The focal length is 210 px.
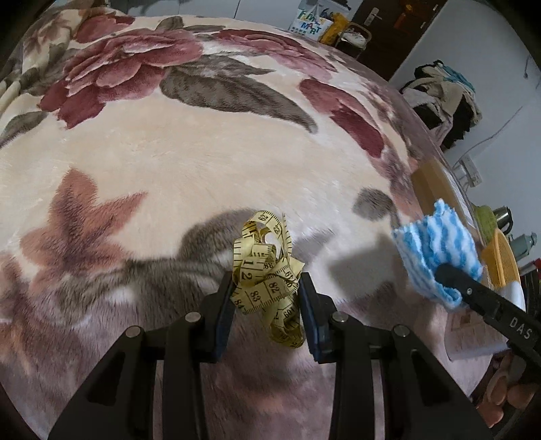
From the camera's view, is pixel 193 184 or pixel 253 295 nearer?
pixel 253 295

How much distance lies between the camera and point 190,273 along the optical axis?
15.0 cm

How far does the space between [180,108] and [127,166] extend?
0.125 meters

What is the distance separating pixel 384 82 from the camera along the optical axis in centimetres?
60.0

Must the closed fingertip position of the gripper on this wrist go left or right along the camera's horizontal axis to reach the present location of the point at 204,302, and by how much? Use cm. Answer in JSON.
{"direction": "left", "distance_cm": 3.0}

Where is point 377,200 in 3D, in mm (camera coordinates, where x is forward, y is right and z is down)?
(255, 146, -35)

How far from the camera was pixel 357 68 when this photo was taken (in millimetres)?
595

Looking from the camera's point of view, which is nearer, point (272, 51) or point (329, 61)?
point (272, 51)

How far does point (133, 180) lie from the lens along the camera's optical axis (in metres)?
0.183

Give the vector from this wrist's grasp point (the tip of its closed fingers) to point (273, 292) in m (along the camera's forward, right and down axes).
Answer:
(-0.034, 0.002, -0.003)

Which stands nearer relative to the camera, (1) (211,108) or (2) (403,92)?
(1) (211,108)

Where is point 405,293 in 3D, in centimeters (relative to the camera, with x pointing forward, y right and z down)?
(20.7, 16.7, 8.3)

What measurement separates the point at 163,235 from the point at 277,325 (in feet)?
0.391

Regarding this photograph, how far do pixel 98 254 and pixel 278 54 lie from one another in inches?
23.48

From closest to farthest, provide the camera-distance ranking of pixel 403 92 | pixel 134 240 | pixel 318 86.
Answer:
pixel 134 240
pixel 318 86
pixel 403 92

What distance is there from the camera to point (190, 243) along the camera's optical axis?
160 mm

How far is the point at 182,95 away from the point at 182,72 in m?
0.095

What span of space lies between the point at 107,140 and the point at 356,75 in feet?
2.324

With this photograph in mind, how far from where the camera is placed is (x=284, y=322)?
0.104m

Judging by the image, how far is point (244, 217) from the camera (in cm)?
18.0

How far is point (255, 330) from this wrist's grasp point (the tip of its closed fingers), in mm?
54

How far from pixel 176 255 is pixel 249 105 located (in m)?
0.240

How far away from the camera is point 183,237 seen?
0.163 metres

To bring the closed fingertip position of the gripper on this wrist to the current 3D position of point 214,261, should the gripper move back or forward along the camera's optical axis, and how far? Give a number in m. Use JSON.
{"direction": "forward", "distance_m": 0.028}

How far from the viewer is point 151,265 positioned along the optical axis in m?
0.142

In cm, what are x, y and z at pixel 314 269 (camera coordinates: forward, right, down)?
(18.8, 4.2, 4.0)

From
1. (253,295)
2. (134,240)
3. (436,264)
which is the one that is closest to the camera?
(253,295)
